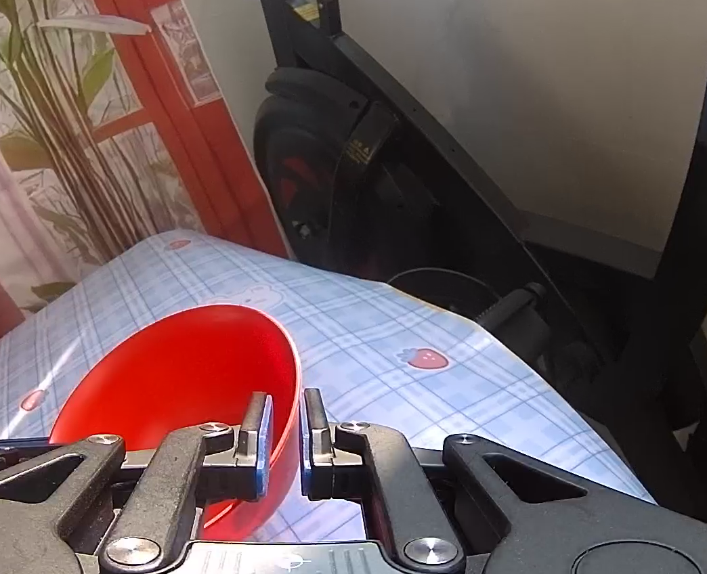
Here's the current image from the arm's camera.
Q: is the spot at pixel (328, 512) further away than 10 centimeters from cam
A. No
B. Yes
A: B.
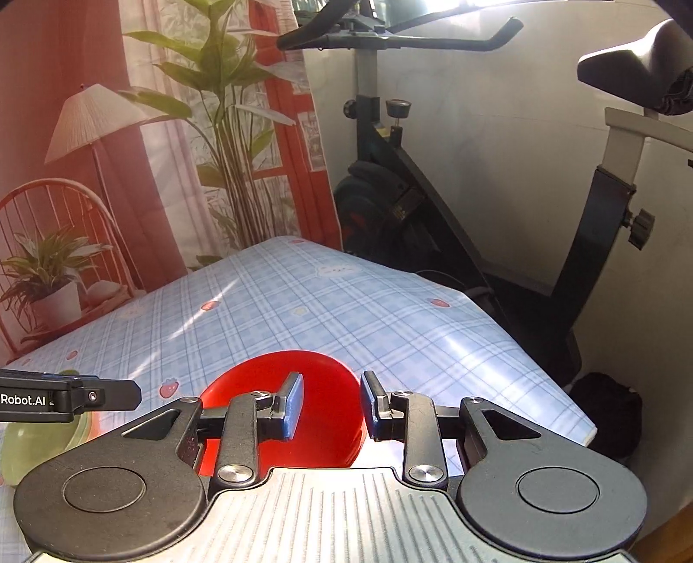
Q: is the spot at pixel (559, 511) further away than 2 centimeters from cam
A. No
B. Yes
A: B.
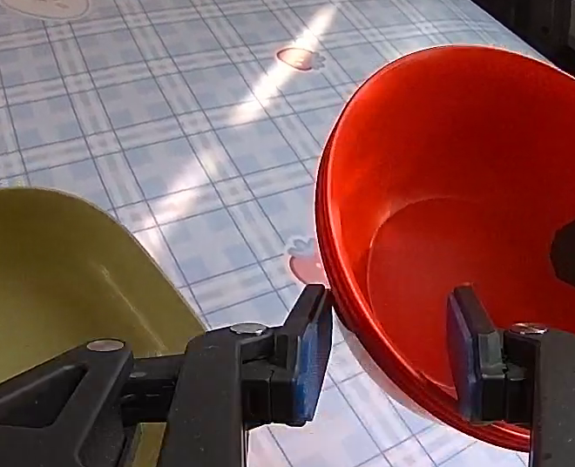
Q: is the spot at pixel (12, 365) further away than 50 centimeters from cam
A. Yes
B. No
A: B.
